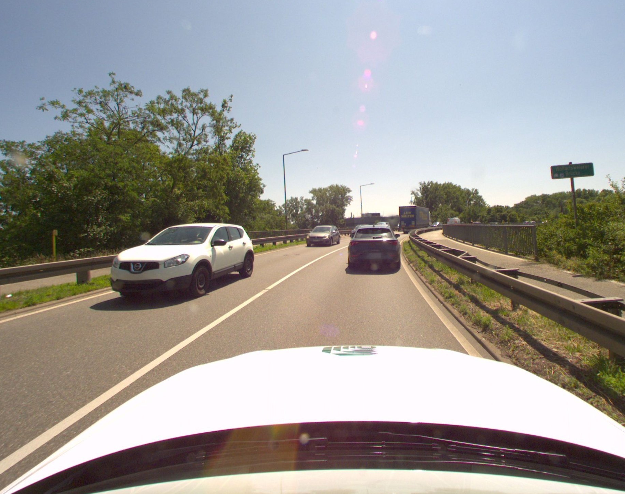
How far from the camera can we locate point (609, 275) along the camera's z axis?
6206mm

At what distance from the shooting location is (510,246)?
36.5ft

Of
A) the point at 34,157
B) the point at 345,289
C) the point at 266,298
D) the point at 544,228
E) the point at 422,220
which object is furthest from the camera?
the point at 422,220

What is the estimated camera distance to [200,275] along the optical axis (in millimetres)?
7505

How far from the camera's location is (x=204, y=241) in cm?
969

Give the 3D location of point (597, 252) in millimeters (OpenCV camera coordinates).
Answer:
(5949, 134, 6397)

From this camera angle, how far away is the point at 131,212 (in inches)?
768

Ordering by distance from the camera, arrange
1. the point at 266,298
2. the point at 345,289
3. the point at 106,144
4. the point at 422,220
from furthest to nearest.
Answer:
the point at 422,220 > the point at 106,144 > the point at 345,289 > the point at 266,298

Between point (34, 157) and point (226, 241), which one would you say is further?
point (34, 157)

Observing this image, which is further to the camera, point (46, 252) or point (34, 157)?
point (34, 157)

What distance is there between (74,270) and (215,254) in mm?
3267

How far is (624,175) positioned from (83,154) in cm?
2298

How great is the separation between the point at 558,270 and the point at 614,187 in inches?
100

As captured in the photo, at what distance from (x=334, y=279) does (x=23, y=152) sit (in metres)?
15.2

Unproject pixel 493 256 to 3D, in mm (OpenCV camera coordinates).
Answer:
(6155, 318, 10758)

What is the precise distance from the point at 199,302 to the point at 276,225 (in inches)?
1064

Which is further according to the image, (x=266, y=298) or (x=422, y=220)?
(x=422, y=220)

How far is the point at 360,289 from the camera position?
7508mm

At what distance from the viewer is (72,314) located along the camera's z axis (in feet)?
21.1

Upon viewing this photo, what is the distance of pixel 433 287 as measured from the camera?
7.05m

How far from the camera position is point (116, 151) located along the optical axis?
15459 mm

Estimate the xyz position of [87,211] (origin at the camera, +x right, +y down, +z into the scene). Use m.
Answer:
(-8.69, -1.42, 13.82)

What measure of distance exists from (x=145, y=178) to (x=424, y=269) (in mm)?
16417
